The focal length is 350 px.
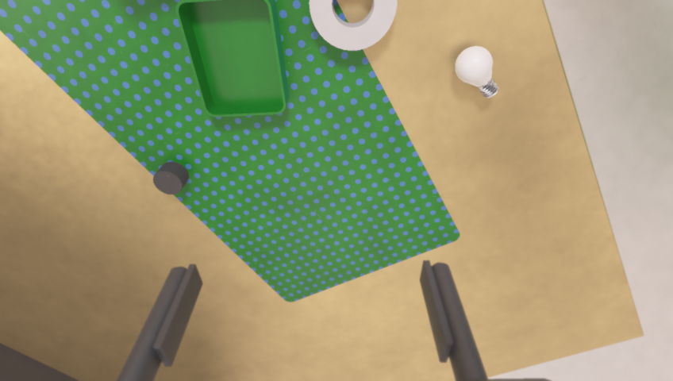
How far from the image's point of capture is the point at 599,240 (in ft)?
1.364

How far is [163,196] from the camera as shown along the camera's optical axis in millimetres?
395

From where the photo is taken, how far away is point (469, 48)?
281 mm

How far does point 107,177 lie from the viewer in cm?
38.2

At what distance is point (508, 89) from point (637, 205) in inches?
52.23

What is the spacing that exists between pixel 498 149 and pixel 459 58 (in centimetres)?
11.2

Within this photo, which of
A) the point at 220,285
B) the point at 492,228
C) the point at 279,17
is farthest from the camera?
the point at 220,285

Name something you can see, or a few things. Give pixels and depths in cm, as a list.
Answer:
- bulb (477, 70): 27.7 cm
- cap (171, 178): 35.5 cm
- tray (236, 55): 30.0 cm

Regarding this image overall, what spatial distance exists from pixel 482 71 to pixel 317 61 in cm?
13.8

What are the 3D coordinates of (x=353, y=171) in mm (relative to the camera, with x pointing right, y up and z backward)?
(18, 20, -368)

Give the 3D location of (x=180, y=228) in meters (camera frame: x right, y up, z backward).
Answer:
(-0.191, -0.047, -0.423)

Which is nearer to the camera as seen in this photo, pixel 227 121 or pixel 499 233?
pixel 227 121

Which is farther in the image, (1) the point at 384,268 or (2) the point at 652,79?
(2) the point at 652,79

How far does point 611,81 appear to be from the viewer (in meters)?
0.998

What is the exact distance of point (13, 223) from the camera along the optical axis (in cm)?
42.5

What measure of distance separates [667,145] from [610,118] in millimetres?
238

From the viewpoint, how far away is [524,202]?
0.386m

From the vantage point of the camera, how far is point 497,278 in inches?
18.04
